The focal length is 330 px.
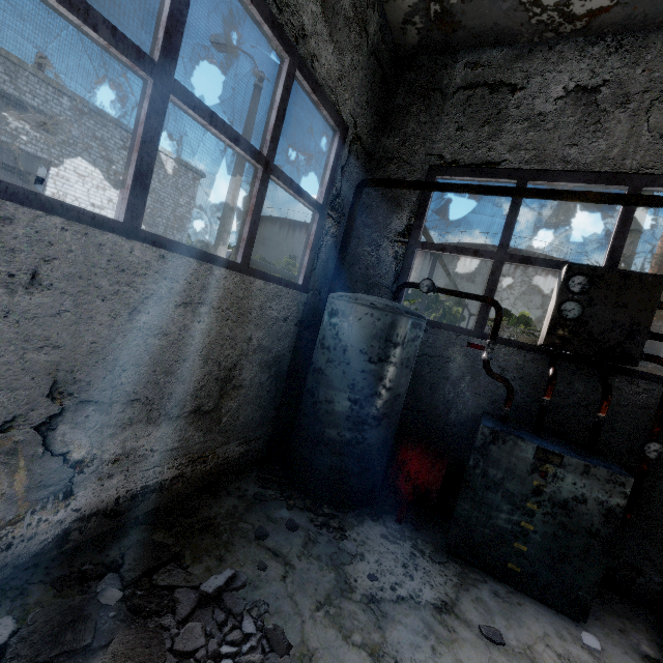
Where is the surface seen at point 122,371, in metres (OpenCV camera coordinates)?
(-1.75, 0.33, 2.78)

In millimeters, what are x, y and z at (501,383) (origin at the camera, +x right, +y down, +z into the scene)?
(2414, 741, 4695)

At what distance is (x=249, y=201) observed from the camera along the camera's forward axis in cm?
369

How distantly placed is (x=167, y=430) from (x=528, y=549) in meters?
4.05

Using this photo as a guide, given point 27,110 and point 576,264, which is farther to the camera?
point 27,110

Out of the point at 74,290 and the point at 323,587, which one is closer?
the point at 74,290

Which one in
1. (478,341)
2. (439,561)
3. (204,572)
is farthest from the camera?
(478,341)

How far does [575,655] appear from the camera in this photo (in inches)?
119

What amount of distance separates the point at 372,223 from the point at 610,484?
4628 millimetres

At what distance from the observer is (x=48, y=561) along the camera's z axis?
260 centimetres

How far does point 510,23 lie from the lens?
4.57 metres

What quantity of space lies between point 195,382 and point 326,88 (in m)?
3.90

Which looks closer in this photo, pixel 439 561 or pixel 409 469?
pixel 439 561

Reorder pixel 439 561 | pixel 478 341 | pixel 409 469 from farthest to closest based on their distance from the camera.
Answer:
1. pixel 478 341
2. pixel 409 469
3. pixel 439 561

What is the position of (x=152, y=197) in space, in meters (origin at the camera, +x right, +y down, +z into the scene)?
(-14.13, -10.60, 26.20)

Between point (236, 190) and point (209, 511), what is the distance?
9311 millimetres

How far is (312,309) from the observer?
17.3 ft

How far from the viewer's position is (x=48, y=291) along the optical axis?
2.19 meters

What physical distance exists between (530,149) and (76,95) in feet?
88.4

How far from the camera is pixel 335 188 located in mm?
4926

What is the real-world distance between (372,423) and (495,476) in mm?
1499

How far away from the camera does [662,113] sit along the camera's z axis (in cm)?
409

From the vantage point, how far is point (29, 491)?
240 centimetres
